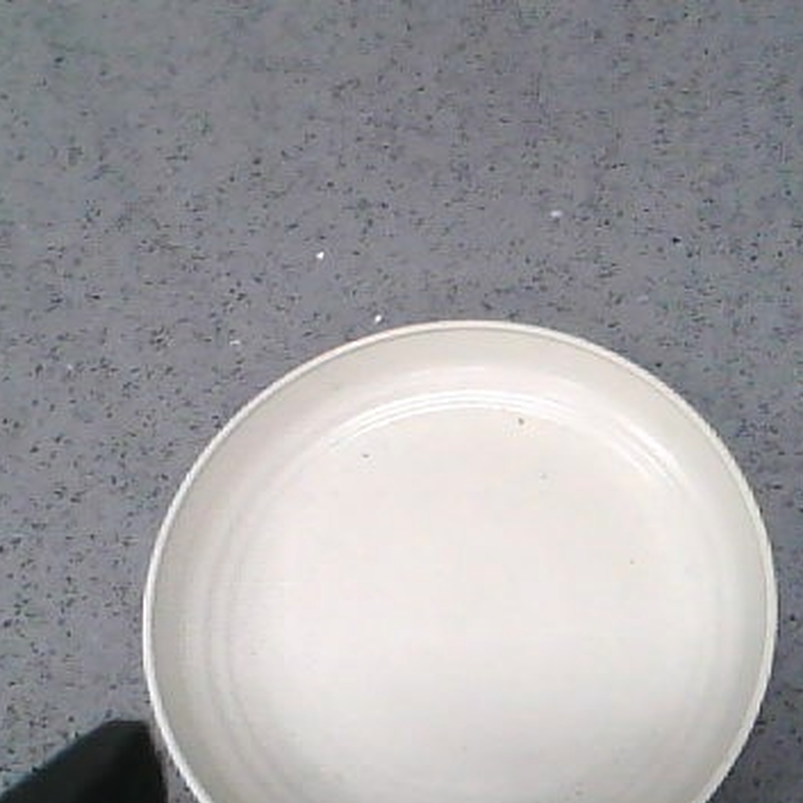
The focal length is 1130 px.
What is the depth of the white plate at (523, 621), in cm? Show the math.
Real size: about 19.2 cm
Endpoints: (146, 621), (774, 621)
Size in pixels = 774 - 146 = 628 px
Distance = focal length * real size / size in pixels = 1130 * 19.2 / 628 = 34.5 cm
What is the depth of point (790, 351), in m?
0.422
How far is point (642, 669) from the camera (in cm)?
35.9
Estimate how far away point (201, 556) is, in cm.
36.3
